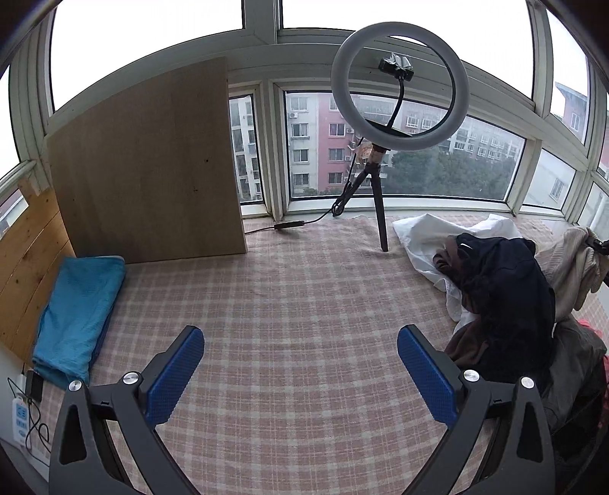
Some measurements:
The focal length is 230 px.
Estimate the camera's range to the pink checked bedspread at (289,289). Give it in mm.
417 mm
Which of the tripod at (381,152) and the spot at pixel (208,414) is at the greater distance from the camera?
the tripod at (381,152)
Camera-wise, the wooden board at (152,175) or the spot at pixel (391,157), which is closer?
the wooden board at (152,175)
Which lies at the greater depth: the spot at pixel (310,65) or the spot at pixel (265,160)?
the spot at pixel (265,160)
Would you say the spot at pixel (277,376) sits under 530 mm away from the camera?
yes
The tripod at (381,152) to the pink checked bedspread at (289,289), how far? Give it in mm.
308 mm
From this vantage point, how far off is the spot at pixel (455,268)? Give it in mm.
357 mm
